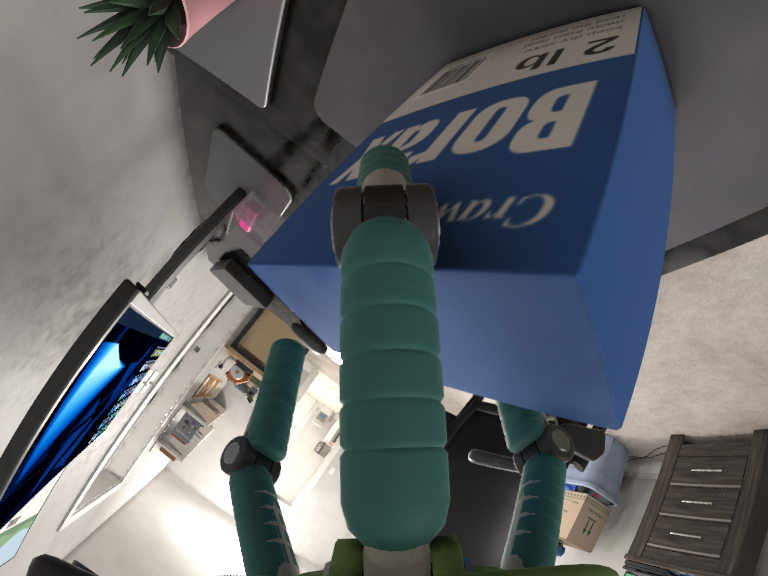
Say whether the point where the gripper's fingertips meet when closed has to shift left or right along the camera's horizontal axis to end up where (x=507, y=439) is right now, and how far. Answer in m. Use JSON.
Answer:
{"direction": "right", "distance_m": 0.036}

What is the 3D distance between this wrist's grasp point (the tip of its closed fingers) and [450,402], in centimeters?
361.3

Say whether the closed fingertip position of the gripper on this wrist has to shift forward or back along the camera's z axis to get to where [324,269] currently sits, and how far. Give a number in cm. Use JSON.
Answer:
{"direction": "back", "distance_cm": 2.2}

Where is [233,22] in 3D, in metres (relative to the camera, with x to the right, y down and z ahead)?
(-0.131, -0.230, 0.276)

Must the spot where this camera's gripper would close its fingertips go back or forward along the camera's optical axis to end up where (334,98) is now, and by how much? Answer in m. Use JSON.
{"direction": "forward", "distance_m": 0.173}

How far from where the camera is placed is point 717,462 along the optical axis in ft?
4.519

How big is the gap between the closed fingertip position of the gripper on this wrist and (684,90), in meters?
0.190

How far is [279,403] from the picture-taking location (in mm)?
125

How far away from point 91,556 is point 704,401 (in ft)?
12.402

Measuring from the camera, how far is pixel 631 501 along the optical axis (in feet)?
6.881

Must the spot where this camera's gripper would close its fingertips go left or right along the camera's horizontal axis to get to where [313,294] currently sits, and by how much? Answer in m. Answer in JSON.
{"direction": "left", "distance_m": 0.026}

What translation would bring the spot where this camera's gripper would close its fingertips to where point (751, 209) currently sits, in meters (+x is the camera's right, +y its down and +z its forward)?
(0.219, -0.054, 0.032)

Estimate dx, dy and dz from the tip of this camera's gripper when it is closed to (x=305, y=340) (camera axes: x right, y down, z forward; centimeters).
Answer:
(-20.6, 12.9, 88.1)

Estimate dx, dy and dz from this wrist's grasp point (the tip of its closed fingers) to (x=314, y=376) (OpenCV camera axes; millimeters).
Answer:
(-1105, 1397, 6024)

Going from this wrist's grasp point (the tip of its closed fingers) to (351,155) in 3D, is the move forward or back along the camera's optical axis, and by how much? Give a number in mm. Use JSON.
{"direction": "forward", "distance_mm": 46}

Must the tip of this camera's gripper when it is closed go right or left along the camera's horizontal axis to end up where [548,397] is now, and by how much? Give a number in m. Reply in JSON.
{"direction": "right", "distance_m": 0.040}

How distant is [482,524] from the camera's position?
2.746 ft

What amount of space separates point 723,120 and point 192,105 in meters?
0.570

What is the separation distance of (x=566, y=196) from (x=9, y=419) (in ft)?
3.056

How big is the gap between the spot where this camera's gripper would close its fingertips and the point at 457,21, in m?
0.181
